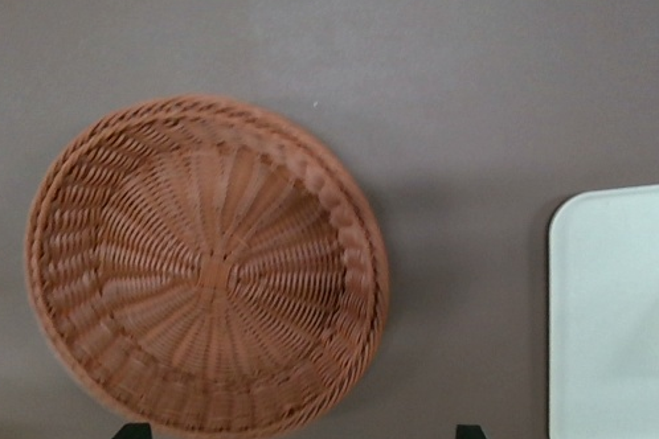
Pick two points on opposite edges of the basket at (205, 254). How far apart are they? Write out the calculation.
Actual size ≈ 28.6 cm
Opposite edges: (35, 202), (380, 333)
Size in pixels = √((380 − 35)² + (333 − 202)²) = 369 px
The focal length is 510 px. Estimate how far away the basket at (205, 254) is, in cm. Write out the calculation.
Depth = focal length × actual size / size in pixels = 510 × 28.6 / 369 = 39.5 cm
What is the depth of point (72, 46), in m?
0.410
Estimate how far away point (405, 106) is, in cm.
41.6
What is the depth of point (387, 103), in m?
0.416
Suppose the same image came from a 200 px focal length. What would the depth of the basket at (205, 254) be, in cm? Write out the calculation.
Depth = focal length × actual size / size in pixels = 200 × 28.6 / 369 = 15.5 cm
